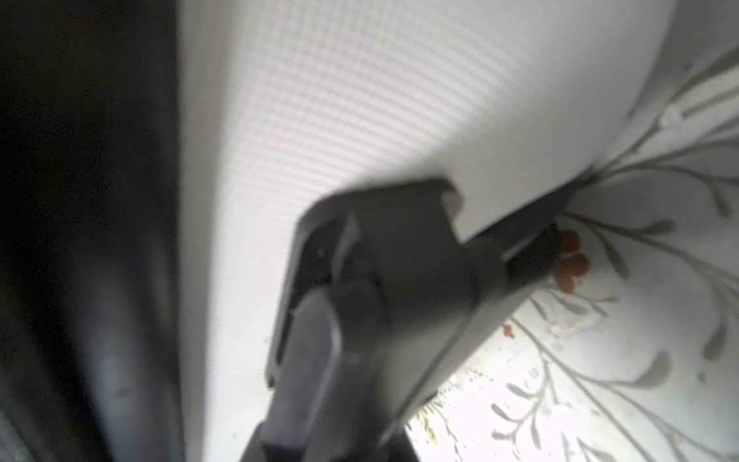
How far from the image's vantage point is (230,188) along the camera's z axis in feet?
0.17

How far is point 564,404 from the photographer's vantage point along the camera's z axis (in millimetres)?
117

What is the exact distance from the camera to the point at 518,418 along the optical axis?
0.13 m

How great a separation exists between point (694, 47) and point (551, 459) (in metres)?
0.10

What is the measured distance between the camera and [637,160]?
0.303 ft

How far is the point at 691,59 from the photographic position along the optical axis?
0.267 ft

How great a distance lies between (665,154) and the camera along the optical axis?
3.45 inches

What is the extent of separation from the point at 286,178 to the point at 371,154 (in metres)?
0.01

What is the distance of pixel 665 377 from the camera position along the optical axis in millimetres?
95

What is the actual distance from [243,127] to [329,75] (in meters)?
0.01

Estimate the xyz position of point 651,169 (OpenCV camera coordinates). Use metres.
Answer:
(0.055, -0.012, 0.091)

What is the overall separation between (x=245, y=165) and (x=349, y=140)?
1.3cm

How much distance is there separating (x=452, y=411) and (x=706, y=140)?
111 mm

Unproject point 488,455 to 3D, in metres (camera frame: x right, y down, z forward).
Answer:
(0.036, 0.065, 0.145)

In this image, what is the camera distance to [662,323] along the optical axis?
9.4 centimetres

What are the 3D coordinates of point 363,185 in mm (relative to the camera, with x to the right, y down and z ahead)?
(-1, -6, 58)

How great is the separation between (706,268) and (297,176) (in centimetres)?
7.8

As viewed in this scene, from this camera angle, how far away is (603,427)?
0.357 ft
